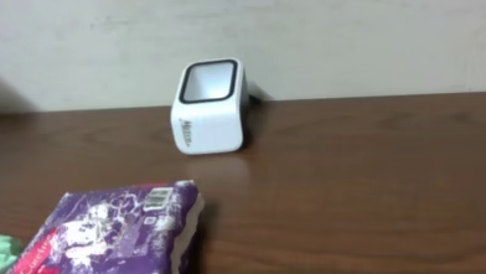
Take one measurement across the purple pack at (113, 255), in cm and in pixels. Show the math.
Real size ~ 12.3 cm
Edge pixels: (19, 260), (187, 252)
Apparent size = sqrt((187 - 19)**2 + (260 - 252)**2) = 168 px
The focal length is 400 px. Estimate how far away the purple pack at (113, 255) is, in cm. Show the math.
Distance = focal length * real size / apparent size = 400 * 12.3 / 168 = 29.3 cm
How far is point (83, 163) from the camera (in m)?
0.541
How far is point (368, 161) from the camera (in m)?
0.452
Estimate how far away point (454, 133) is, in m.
0.480
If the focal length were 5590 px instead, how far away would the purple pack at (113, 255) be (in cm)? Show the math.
Distance = focal length * real size / apparent size = 5590 * 12.3 / 168 = 409.3 cm
